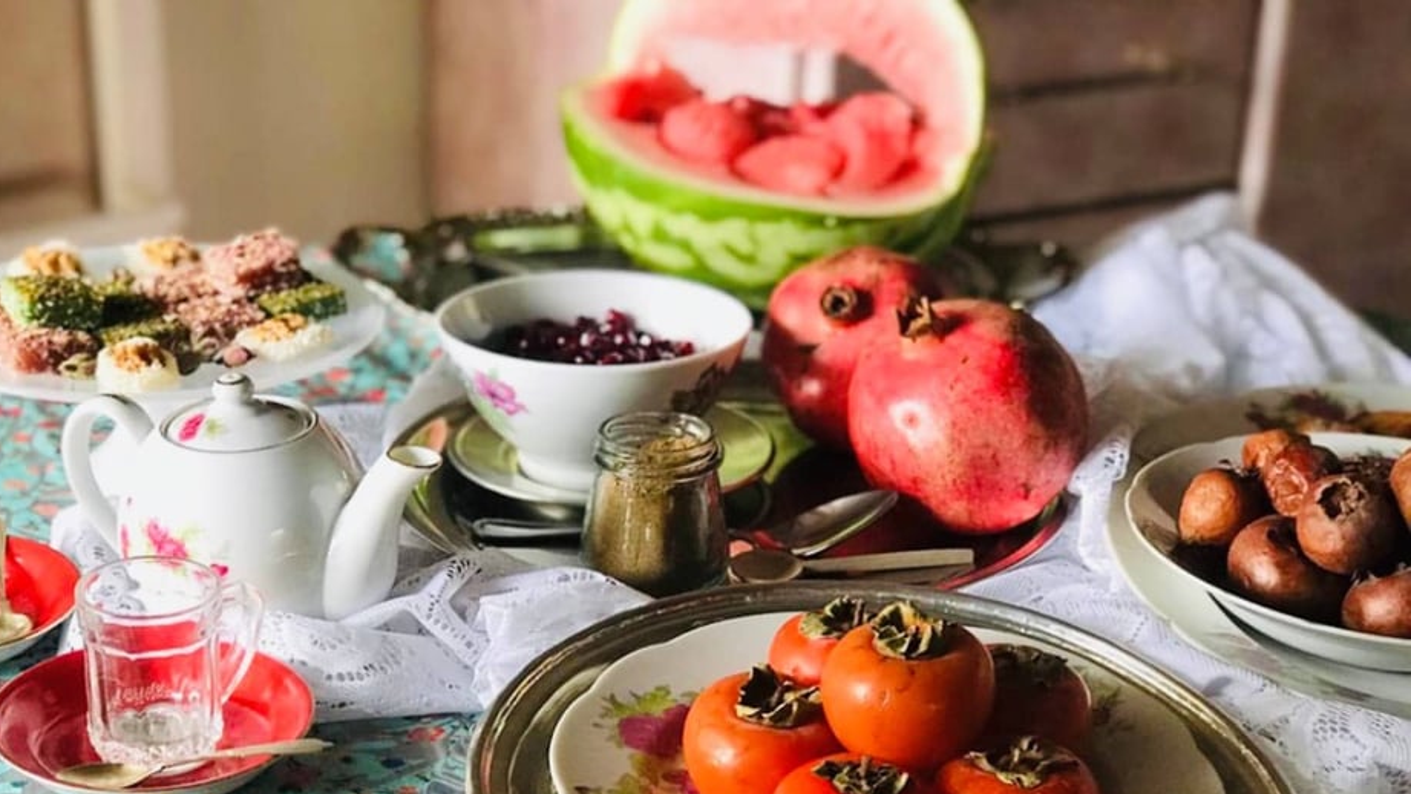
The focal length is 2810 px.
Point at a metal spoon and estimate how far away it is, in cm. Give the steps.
Location: (779, 534)
Edge pixels: (472, 534), (892, 506)
Size in the image = sqrt((892 - 472)**2 + (534 - 506)**2) = 421 px
Physical size ~ 21.4 cm
Distance = focal length * physical size / size in the image = 2810 * 21.4 / 421 = 142.8 cm
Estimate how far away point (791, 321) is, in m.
1.56
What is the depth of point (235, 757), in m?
1.19
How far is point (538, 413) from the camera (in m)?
1.44
